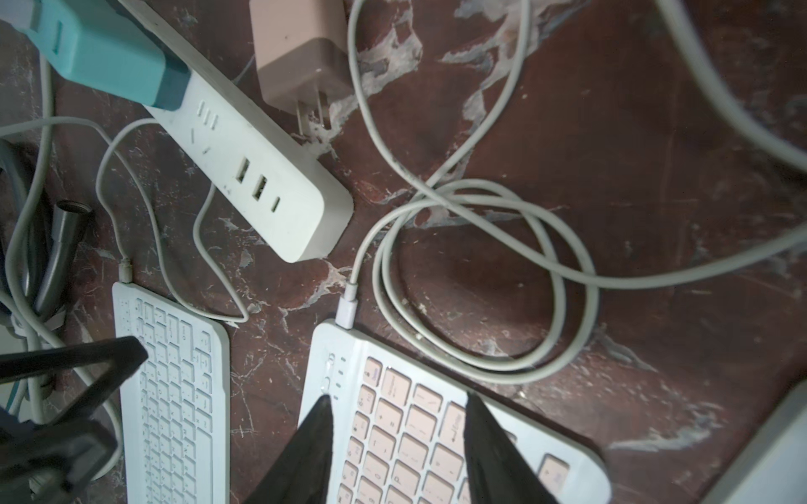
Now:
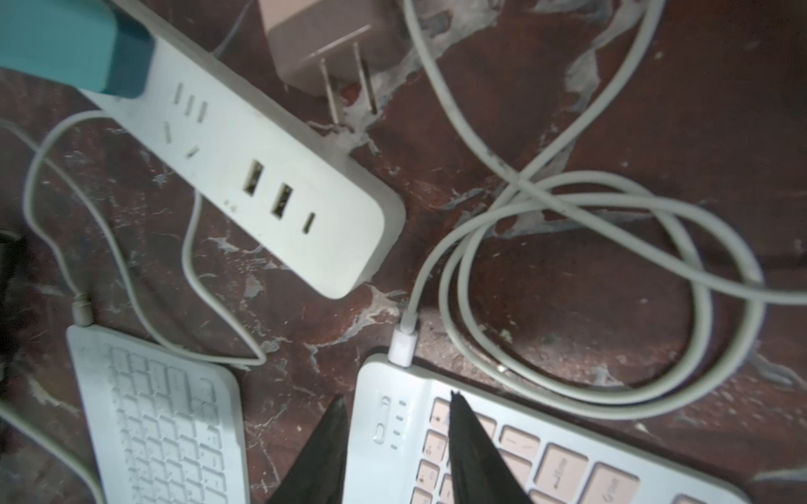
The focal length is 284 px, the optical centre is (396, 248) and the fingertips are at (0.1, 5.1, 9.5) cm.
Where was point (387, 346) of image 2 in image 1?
[335, 311]
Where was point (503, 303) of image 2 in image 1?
[420, 282]
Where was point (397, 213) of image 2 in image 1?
[340, 203]
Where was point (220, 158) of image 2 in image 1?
[223, 155]
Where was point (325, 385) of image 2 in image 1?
[292, 343]
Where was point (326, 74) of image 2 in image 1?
[297, 100]
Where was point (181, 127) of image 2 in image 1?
[201, 132]
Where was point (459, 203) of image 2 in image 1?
[390, 200]
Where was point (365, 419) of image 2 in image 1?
[316, 372]
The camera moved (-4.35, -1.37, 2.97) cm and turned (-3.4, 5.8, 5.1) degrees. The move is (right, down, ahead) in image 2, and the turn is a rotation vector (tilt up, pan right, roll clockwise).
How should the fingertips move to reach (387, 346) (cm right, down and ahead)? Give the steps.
Same point in image 1: (335, 311)
Lens distortion: small
Corrected for the turn = (335, 311) rotated by (3.4, -5.8, -5.1) degrees = (310, 301)
Shift in x = 310 - 387 = -77 px
Pixels from centre = 310 - 396 = -86 px
Depth = (focal length * move right - pixels from centre * move ahead) / shift = (284 * (-4.35) - (-86) * 2.97) / (-77) = (-1235.4 - (-255.42)) / (-77) = -979.98 / (-77) = 12.7 cm
Right of the camera ≈ -0.4 cm
Down from the camera ≈ 4.1 cm
From the fingertips = (right, down, depth) - fingertips = (-0.4, 4.1, 12.7) - (0.1, 5.1, 9.5) = (-0.5, -1.0, 3.2) cm
Between the fingers? no
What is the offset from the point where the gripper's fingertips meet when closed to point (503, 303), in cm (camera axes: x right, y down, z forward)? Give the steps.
Same point in image 1: (420, 282)
Lens distortion: small
Corrected for the turn = (420, 282) rotated by (3.4, -5.8, -5.1) degrees = (393, 264)
Shift in x = 393 - 503 = -110 px
Pixels from centre = 393 - 396 = -3 px
Depth = (focal length * move right - pixels from centre * move ahead) / shift = (284 * (-4.35) - (-3) * 2.97) / (-110) = (-1235.4 - (-8.91)) / (-110) = -1226.49 / (-110) = 11.1 cm
Right of the camera = (x - centre x) * depth / focal length = (503 - 396) * 11.1 / 284 = 4.2 cm
Down from the camera = (y - centre y) * depth / focal length = (303 - 248) * 11.1 / 284 = 2.1 cm
From the fingertips = (right, down, depth) - fingertips = (4.2, 2.1, 11.1) - (0.1, 5.1, 9.5) = (4.1, -3.0, 1.6) cm
Between the fingers? no
